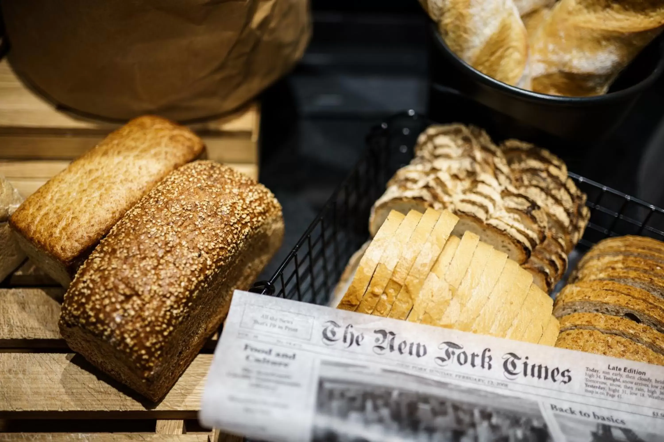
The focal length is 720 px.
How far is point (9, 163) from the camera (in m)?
0.791
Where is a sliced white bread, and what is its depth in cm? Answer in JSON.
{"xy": [430, 258], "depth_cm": 59.1}
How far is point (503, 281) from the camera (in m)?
0.596
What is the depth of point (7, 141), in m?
0.777
